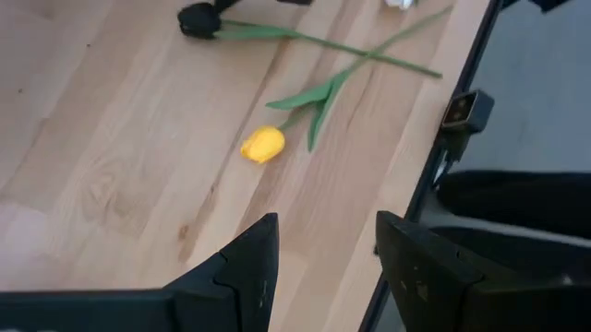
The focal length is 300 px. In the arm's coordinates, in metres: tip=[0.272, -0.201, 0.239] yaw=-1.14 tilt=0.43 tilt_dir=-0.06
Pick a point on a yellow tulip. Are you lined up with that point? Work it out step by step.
Yellow tulip: at (263, 146)
Going straight down, the gripper lands at: (261, 191)
Offset right in the image ≈ -0.002 m
Offset up in the image ≈ 0.051 m
Image right, in the arm's axes = (cos(yaw), sin(yaw)) = (cos(-1.14), sin(-1.14)) = (0.418, -0.909)
Image up, in the arm's axes = (-sin(yaw), cos(yaw)) = (0.909, 0.418)
Move = offset right × image right + offset up × image up = -0.002 × (0.418, -0.909) + 0.051 × (0.909, 0.418) = (0.046, 0.023) m
Target = tip + move = (0.272, -0.201) + (0.046, 0.023) = (0.318, -0.178) m
Distance to move = √(0.046² + 0.023²) = 0.051 m
Lined up (within 0.02 m)? 0.051 ≥ 0.02, so no
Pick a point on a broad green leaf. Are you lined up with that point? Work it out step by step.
Broad green leaf: at (317, 93)
Going straight down, the gripper lands at: (261, 191)
Offset right in the image ≈ 0.066 m
Offset up in the image ≈ 0.120 m
Image right, in the arm's axes = (cos(yaw), sin(yaw)) = (cos(-1.14), sin(-1.14)) = (0.418, -0.909)
Image up, in the arm's axes = (-sin(yaw), cos(yaw)) = (0.909, 0.418)
Move = offset right × image right + offset up × image up = 0.066 × (0.418, -0.909) + 0.120 × (0.909, 0.418) = (0.137, -0.010) m
Target = tip + move = (0.272, -0.201) + (0.137, -0.010) = (0.409, -0.211) m
Distance to move = √(0.137² + (-0.010)²) = 0.137 m
Lined up (within 0.02 m)? 0.137 ≥ 0.02, so no
